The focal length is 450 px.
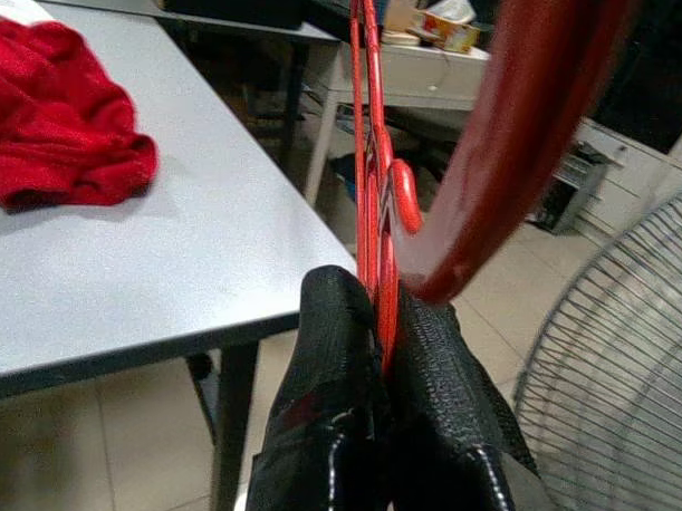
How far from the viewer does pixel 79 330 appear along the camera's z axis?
22.2 centimetres

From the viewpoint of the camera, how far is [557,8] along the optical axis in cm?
3.8

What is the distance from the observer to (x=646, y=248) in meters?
0.298

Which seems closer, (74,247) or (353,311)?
(353,311)

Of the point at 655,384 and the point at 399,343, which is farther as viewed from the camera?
the point at 655,384

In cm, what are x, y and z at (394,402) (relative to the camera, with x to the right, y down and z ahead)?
(0.8, 2.1, 6.5)

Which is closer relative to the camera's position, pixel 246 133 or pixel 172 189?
pixel 172 189

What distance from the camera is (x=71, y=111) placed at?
0.317 m

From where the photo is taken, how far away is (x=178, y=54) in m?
0.639

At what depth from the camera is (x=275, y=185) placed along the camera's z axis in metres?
0.389

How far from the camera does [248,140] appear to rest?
0.455m

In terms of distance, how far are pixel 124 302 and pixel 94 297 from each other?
1.6 centimetres

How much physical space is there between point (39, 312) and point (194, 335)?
76 millimetres

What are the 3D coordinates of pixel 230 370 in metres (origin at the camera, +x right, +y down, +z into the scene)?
(-0.092, 0.095, 0.374)

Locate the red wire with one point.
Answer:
(373, 122)

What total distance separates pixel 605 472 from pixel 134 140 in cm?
41.0

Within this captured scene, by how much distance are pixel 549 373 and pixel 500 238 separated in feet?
1.113

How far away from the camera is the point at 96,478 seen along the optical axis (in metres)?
0.864
